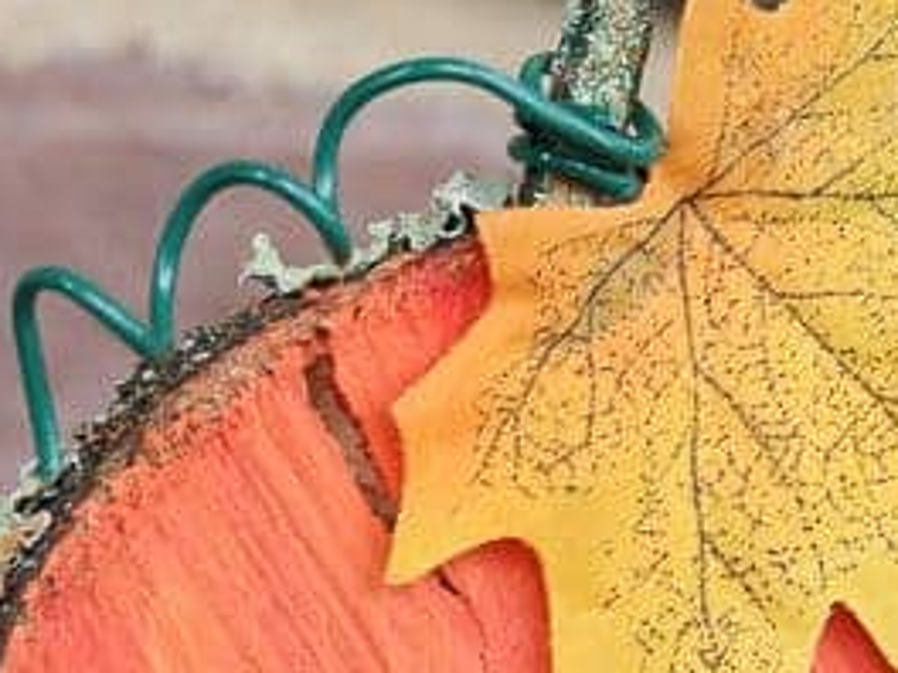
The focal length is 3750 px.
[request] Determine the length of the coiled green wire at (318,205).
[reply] close to 5.5 centimetres
